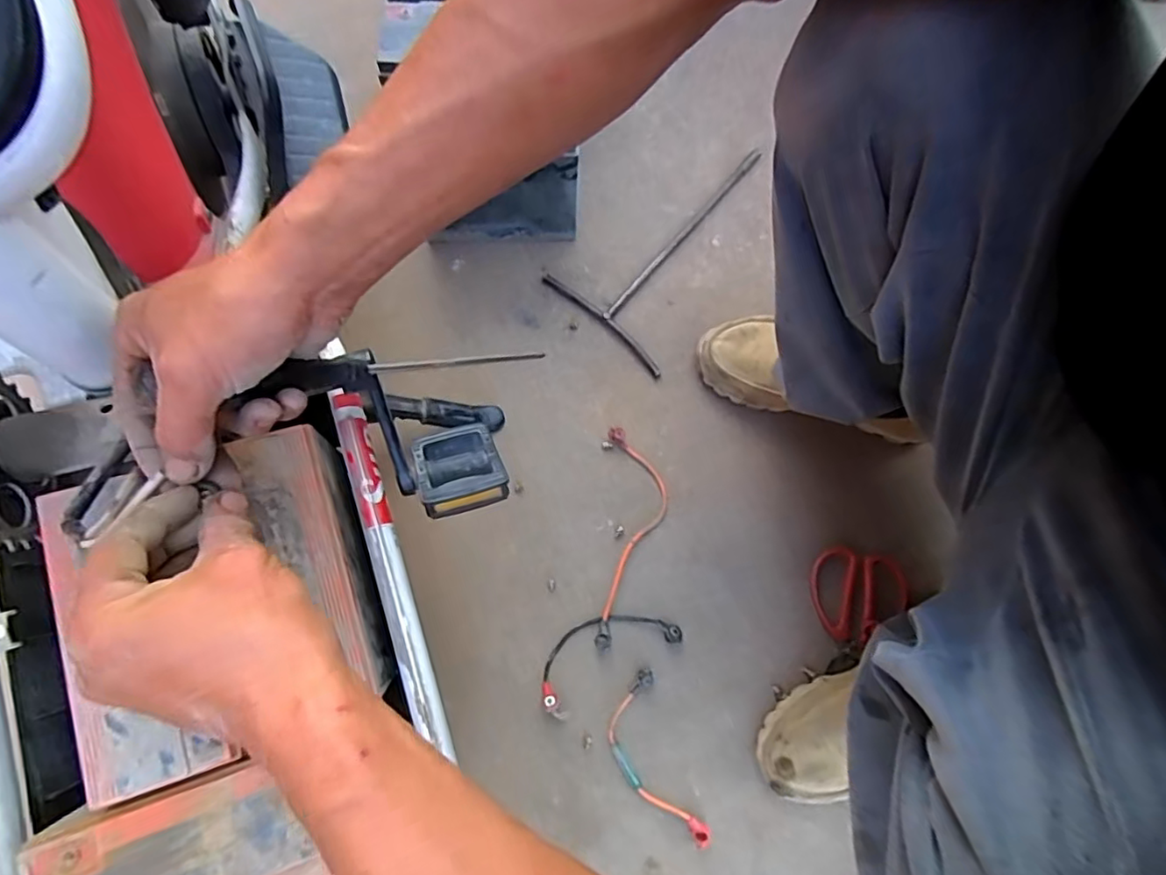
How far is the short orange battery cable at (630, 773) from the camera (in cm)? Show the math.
Edges: (638, 670), (704, 848)
Real size across the line of sight ≈ 19.4 cm
Size in the image = √((704 - 638)² + (848 - 670)²) = 190 px
Focal length ≈ 590 px
Distance = focal length · real size / size in the image = 590 · 19.4 / 190 = 60.2 cm
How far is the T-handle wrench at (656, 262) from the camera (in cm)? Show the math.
Edges: (755, 149), (652, 378)
Real size across the line of sight ≈ 30.3 cm
Size in the image = √((755 - 652)² + (378 - 149)²) = 251 px
Distance = focal length · real size / size in the image = 590 · 30.3 / 251 = 71.2 cm
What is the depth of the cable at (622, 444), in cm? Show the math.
Edges: (614, 426), (606, 646)
Real size across the line of sight ≈ 24.0 cm
Size in the image = √((614 - 606)² + (646 - 426)²) = 220 px
Distance = focal length · real size / size in the image = 590 · 24.0 / 220 = 64.4 cm
